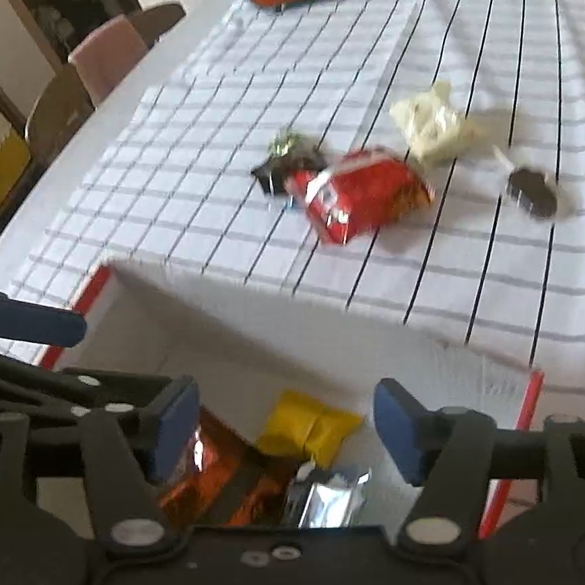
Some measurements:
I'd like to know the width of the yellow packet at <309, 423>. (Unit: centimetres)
~5.0 cm
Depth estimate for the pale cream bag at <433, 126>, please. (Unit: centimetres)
~41.8 cm
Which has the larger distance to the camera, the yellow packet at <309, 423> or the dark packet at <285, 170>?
the dark packet
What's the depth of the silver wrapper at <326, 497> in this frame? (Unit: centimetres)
~25.7 cm
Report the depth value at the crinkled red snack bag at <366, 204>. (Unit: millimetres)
~382 mm
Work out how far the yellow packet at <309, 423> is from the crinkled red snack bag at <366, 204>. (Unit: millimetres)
~173 mm
